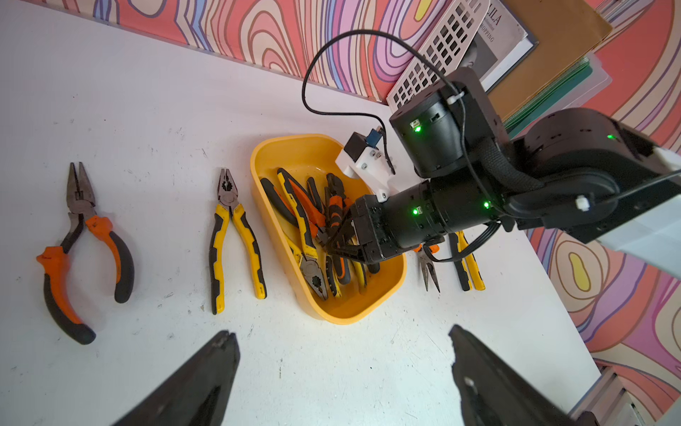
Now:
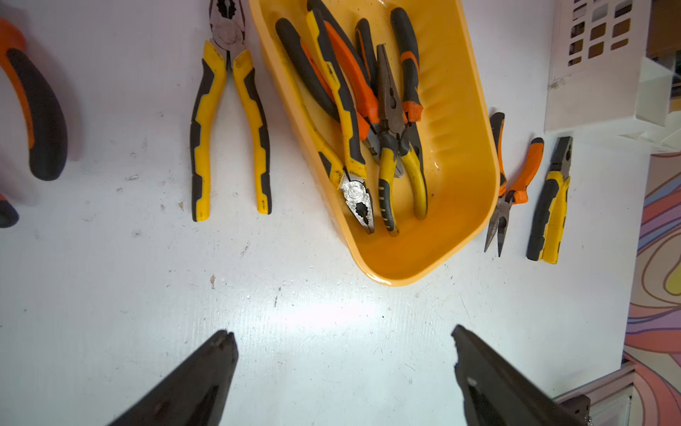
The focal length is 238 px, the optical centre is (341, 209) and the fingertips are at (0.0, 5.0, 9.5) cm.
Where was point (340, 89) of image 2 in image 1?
[297, 206]
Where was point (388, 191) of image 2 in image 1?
[331, 264]
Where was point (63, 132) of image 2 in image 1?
[133, 271]
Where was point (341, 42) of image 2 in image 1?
[296, 186]
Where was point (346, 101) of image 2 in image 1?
[301, 212]
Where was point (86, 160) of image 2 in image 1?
[139, 290]
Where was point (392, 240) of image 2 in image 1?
[340, 300]
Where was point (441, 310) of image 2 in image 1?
[417, 351]
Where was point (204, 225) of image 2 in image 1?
[219, 319]
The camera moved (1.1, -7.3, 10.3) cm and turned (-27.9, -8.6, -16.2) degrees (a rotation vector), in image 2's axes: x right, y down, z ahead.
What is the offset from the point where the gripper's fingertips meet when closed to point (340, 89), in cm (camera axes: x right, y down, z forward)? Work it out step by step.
In image 1: (297, 206)
Lens distortion: small, but non-square pixels can throw off triangulation
Depth by eye ≈ 18.7 cm
Right of the camera ≈ -0.1 cm
Down from the camera ≈ -8.8 cm
From the fingertips = (right, down, depth) - fingertips = (-0.1, -8.8, 18.7) - (0.0, 5.0, 9.5) = (-0.1, -13.8, 9.2) cm
Between the fingers? no
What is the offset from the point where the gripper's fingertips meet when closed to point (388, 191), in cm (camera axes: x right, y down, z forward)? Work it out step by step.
In image 1: (331, 264)
Lens distortion: small, but non-square pixels can throw off triangulation
Depth by eye ≈ 22.6 cm
Right of the camera = (x - centre x) · depth / focal length = (388 - 341) · 22.6 / 238 = 4.5 cm
Down from the camera = (y - centre y) · depth / focal length = (191 - 209) · 22.6 / 238 = -1.7 cm
From the fingertips = (right, down, depth) - fingertips = (4.5, -1.7, 22.6) - (0.0, 5.0, 9.5) = (4.5, -6.7, 13.1) cm
Between the fingers? no
